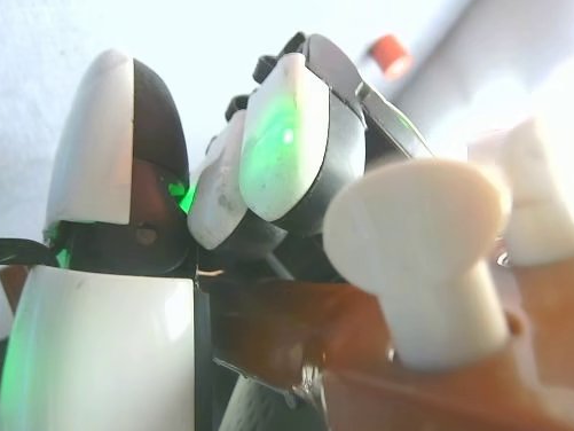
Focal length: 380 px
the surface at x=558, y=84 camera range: 364 mm
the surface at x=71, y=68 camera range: 243 mm
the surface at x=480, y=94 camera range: 429 mm
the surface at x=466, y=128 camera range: 462 mm
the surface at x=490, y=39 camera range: 397 mm
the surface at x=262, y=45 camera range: 306 mm
